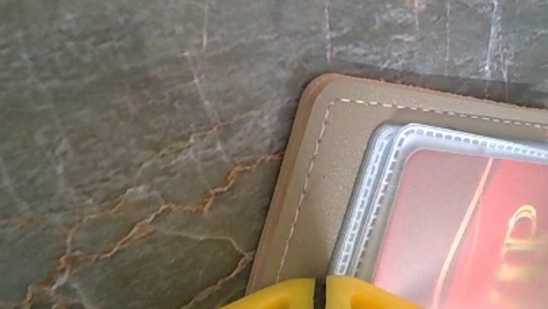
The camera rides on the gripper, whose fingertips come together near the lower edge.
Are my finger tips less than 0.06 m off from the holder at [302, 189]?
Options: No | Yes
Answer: Yes
